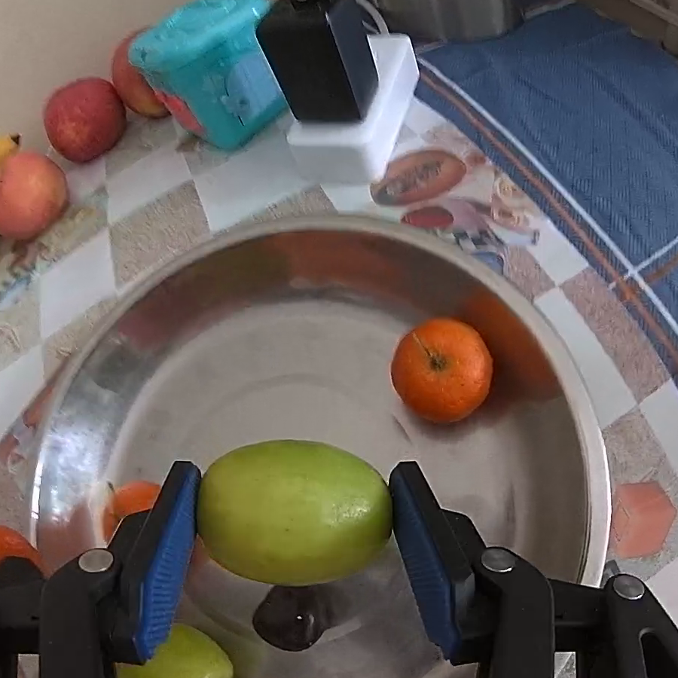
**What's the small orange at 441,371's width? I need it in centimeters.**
3.5

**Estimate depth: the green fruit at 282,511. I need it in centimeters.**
10.4

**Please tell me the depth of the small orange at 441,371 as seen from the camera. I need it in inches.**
5.9

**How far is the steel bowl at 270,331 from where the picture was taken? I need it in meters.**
0.212

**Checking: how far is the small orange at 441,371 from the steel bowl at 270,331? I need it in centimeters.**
8.9

